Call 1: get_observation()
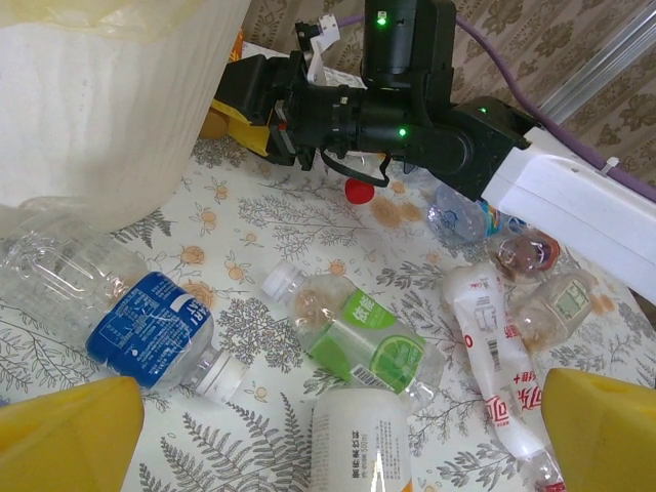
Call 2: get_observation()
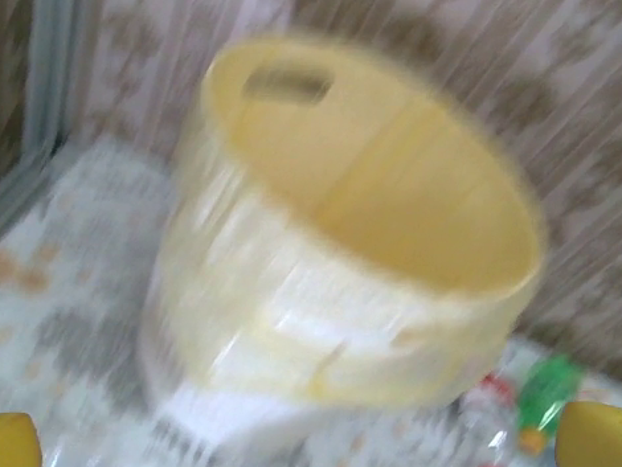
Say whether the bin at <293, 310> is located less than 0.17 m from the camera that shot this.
No.
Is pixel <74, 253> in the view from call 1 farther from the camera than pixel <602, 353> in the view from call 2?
No.
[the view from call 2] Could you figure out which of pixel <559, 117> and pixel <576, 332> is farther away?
Pixel <576, 332>.
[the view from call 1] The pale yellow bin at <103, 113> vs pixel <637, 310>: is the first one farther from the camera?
No.
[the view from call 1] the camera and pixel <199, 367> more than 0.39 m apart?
No.
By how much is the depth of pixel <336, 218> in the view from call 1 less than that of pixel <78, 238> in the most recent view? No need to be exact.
0.12 m.
